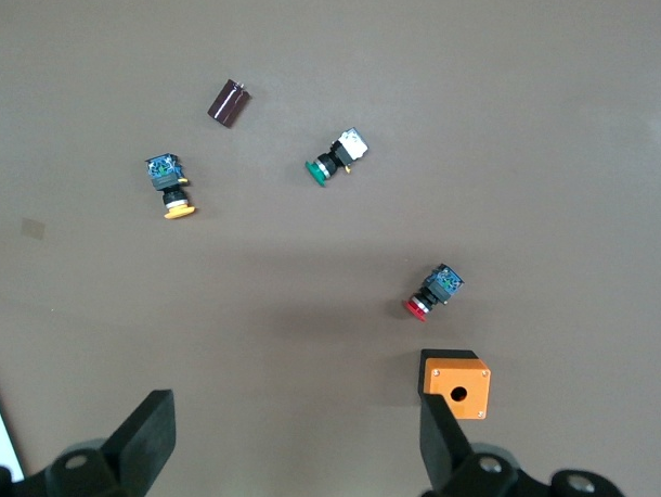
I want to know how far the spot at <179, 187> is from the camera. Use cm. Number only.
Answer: 53.8
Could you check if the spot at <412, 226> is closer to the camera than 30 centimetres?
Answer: no
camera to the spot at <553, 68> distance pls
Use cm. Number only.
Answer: 53.5
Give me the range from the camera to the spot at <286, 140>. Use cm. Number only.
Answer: 54.8
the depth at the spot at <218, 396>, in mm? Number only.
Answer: 610
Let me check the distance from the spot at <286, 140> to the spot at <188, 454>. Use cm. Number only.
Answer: 48.3
